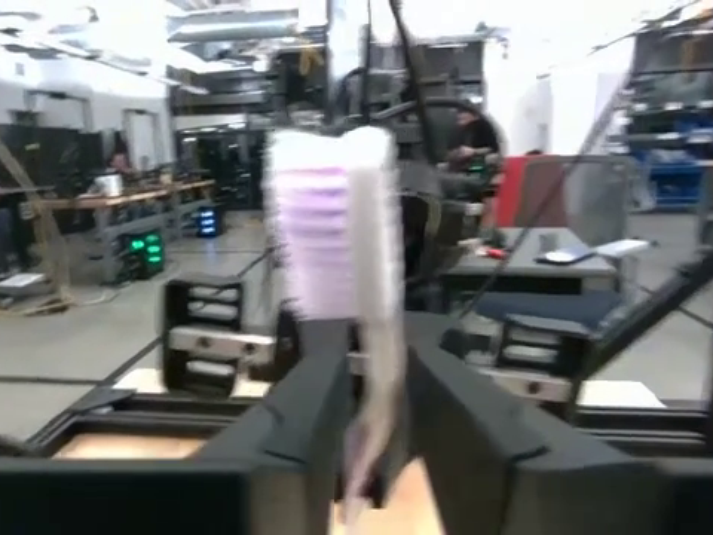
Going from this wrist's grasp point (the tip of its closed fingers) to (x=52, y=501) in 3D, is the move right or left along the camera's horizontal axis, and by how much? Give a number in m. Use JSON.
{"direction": "left", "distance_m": 0.026}

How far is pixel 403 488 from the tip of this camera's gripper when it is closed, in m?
0.416

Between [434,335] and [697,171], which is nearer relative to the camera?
[434,335]

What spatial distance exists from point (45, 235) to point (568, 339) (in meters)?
4.843

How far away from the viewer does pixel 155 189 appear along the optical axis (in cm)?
504.3

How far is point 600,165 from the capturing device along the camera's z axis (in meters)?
2.292

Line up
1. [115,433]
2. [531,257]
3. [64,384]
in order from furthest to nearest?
1. [64,384]
2. [531,257]
3. [115,433]

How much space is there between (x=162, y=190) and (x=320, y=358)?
18.081 feet

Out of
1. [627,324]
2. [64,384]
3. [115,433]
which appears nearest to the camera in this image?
[627,324]

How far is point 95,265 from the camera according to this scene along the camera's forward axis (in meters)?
4.498

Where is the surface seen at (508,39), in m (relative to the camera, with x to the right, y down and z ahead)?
(1.537, -2.316, 4.992)

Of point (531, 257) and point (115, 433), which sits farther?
point (531, 257)

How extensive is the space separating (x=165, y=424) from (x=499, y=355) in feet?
1.548

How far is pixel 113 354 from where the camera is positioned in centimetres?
292.6

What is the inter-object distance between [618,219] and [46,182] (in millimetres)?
4391

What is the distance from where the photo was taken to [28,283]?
3.961 meters

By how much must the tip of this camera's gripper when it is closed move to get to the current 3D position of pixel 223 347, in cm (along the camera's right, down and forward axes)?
(-6.1, 1.4, 9.6)

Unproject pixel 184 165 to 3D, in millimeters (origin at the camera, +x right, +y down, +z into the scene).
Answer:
(-1956, -1155, 5361)

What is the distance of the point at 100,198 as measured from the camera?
4411mm

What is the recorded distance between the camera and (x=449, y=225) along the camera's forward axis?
0.691 feet

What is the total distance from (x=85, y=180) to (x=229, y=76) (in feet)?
6.493

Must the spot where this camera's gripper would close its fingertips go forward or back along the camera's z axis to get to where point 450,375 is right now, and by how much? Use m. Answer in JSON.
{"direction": "back", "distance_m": 0.024}

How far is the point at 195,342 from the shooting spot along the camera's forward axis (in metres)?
0.205

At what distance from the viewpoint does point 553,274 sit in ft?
3.537

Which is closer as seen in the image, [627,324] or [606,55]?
[627,324]

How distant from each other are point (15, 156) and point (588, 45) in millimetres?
5481

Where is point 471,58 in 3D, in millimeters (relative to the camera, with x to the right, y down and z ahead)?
(1180, -2158, 5065)
